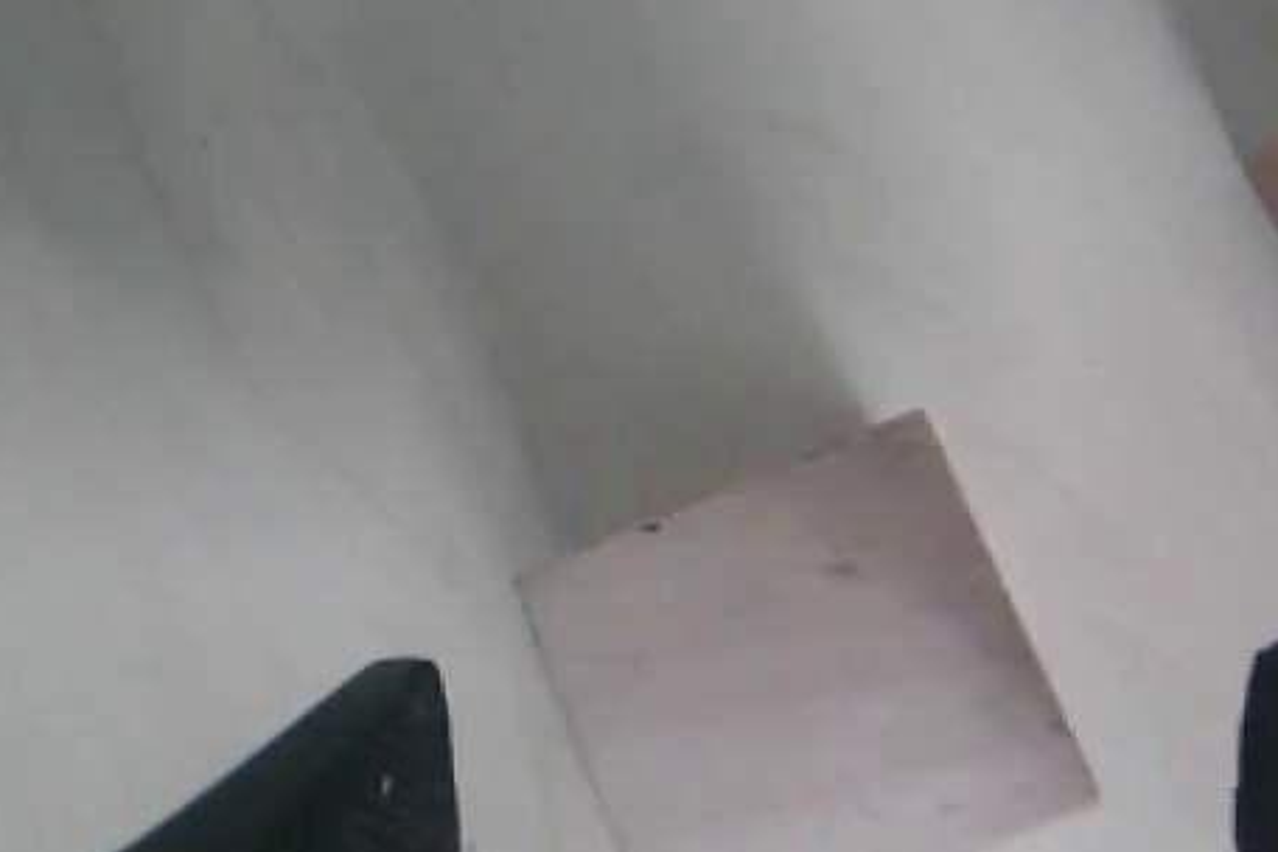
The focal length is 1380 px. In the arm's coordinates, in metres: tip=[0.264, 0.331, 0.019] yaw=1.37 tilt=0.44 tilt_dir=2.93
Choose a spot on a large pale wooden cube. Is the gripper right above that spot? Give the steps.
Large pale wooden cube: at (814, 716)
Spot straight below the gripper: (848, 751)
Error right in the picture ≈ -0.003 m
Error up in the picture ≈ 0.003 m
Picture right, in the arm's axes = (cos(yaw), sin(yaw)) = (cos(1.37), sin(1.37)) = (0.199, 0.980)
Picture up, in the arm's axes = (-sin(yaw), cos(yaw)) = (-0.980, 0.199)
Move = error right × picture right + error up × picture up = -0.003 × (0.199, 0.980) + 0.003 × (-0.980, 0.199) = (-0.004, -0.002) m
Goal = tip + move = (0.264, 0.331) + (-0.004, -0.002) = (0.260, 0.329) m
Length of the move = √((-0.004)² + (-0.002)²) = 0.004 m
Lined up (within 0.02 m)? 0.004 < 0.02, so yes
